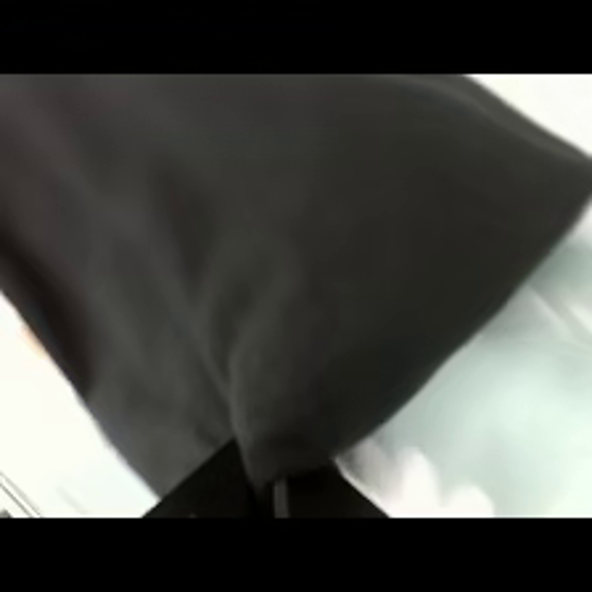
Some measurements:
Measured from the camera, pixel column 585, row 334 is 14cm away.
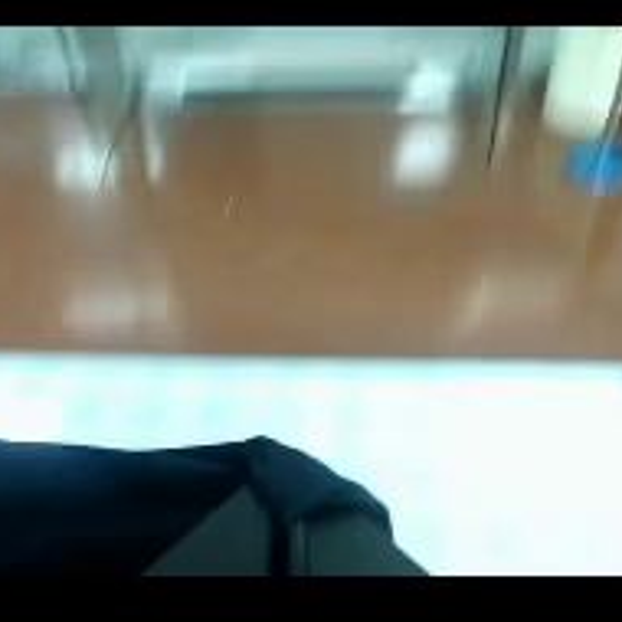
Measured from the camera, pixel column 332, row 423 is 85cm away.
